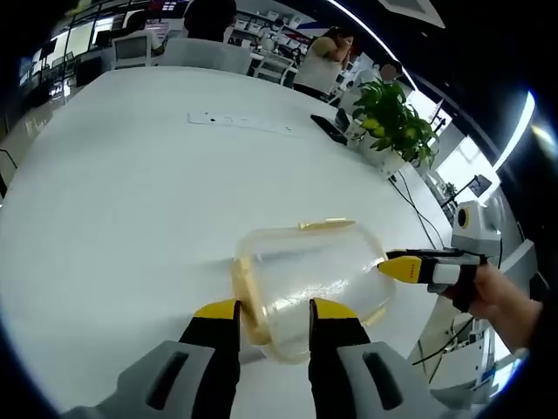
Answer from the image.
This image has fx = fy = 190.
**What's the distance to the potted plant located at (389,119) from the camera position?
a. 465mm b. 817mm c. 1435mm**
a.

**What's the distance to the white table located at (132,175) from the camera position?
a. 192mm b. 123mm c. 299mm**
a.

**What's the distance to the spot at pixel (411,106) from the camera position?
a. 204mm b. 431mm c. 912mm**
b.

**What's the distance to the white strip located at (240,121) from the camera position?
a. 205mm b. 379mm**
b.

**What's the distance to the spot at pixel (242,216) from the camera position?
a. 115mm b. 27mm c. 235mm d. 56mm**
c.

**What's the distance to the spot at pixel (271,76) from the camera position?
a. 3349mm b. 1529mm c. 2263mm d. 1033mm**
c.

